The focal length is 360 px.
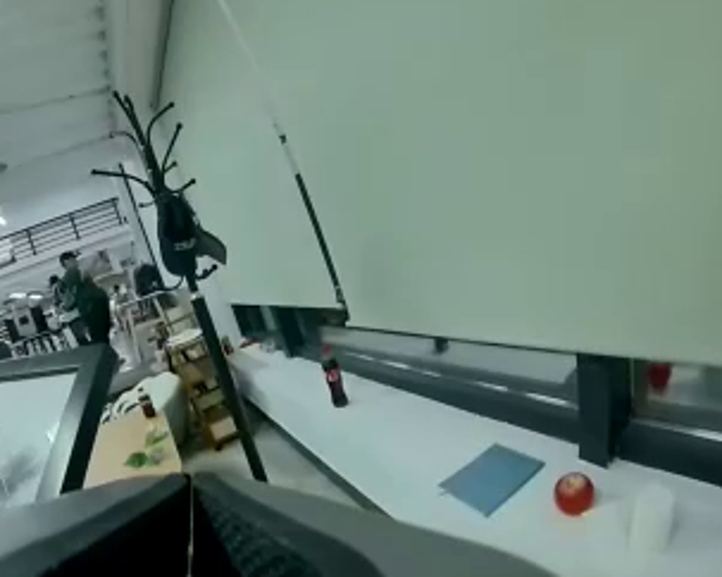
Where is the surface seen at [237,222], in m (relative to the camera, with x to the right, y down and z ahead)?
(-0.689, -0.390, 2.002)

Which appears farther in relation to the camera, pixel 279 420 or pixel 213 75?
pixel 279 420

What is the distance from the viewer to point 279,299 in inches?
74.40

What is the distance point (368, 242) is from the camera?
3.813 ft

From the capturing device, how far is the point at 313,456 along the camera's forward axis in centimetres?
166.0

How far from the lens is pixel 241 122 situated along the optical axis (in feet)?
4.93

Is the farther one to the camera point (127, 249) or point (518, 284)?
point (127, 249)

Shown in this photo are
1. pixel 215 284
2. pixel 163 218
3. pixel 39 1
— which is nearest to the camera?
pixel 163 218

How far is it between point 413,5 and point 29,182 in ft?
13.35

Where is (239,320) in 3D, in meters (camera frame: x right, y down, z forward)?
(-0.993, 0.272, 2.922)

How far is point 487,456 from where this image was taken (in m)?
0.94

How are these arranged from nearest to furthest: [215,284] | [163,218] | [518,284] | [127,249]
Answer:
[518,284]
[163,218]
[215,284]
[127,249]

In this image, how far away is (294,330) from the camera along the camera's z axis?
219.8 cm

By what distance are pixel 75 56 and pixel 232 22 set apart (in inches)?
67.25

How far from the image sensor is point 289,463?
1.75 meters

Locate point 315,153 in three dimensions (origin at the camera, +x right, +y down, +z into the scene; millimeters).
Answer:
(-129, -449, 1197)

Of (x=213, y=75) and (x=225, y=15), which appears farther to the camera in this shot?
(x=213, y=75)

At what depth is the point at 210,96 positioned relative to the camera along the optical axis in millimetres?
1664

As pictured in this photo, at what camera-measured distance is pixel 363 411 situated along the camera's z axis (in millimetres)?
1366

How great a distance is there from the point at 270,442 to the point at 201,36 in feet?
7.38

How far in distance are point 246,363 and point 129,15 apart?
238.4 centimetres

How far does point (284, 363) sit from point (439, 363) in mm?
1027

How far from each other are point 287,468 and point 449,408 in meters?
0.94
